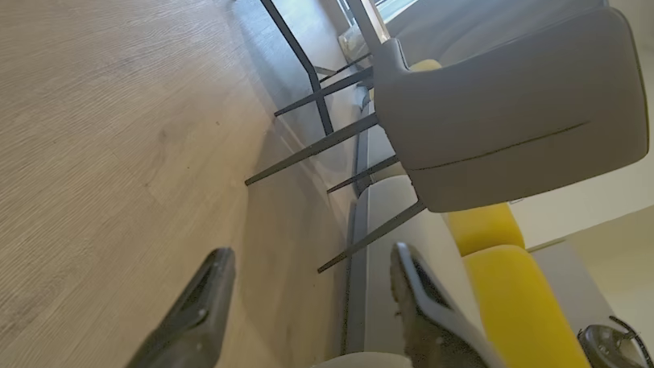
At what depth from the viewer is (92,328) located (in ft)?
1.800

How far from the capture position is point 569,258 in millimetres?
2149

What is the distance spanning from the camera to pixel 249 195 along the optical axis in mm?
1088

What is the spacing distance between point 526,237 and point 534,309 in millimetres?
872

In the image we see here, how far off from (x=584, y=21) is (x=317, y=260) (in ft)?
3.068

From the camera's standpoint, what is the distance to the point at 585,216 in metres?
2.344

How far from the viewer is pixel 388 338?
1054 mm

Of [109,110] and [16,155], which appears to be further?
[109,110]

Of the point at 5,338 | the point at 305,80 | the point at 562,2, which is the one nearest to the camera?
the point at 5,338

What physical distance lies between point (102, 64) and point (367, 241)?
83.9 cm

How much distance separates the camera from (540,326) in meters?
1.563

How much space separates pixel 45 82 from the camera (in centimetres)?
67.1

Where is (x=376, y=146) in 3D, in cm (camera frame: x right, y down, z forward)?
(26.6, -20.0, 214.2)

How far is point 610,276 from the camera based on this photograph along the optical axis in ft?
7.677

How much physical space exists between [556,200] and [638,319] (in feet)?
2.686

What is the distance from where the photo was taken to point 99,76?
0.792 metres

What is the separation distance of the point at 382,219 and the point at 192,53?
89.4 cm

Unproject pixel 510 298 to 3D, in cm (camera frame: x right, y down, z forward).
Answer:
(81.6, 51.0, 172.4)

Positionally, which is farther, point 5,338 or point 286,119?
point 286,119

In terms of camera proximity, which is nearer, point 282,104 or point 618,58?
point 618,58

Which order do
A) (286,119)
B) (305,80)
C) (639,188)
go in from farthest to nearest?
(639,188) > (305,80) > (286,119)

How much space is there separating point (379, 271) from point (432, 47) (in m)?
2.495

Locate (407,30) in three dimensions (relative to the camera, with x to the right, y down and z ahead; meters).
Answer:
(0.647, -1.233, 3.220)
